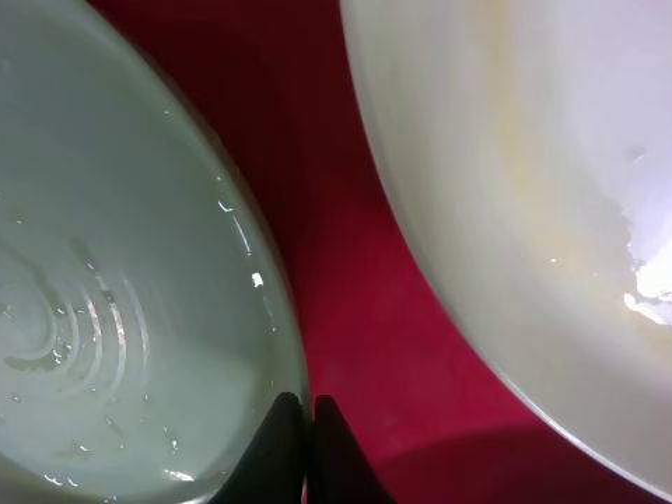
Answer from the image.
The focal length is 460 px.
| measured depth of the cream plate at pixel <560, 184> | 76 mm |
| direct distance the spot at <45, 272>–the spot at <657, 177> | 133 mm |
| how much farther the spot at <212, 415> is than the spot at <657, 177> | 44 mm |
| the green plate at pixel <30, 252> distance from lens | 111 mm |
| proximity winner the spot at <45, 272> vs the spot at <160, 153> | the spot at <160, 153> |
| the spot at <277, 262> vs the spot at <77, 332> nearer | the spot at <277, 262> |
